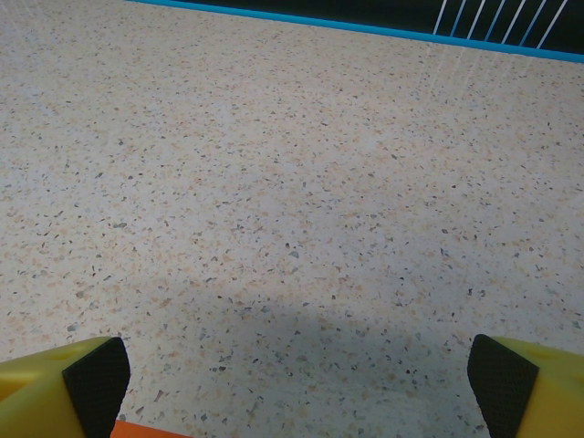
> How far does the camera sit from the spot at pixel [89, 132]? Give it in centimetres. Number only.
25.3
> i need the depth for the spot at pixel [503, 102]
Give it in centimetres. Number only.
29.7
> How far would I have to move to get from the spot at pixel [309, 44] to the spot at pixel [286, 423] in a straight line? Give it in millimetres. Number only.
325
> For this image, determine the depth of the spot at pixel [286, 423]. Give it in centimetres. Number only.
14.7
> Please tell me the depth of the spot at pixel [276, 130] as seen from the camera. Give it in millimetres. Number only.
263
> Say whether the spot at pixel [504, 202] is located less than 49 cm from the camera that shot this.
yes
